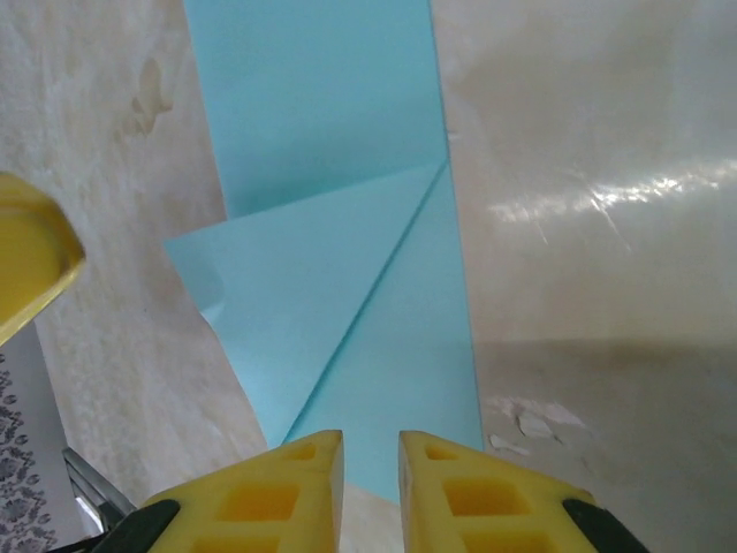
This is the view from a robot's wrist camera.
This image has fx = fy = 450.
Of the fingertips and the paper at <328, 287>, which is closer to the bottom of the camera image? the fingertips
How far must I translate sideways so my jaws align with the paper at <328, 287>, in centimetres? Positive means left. 1.3
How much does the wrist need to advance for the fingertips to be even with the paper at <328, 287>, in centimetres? 6.1
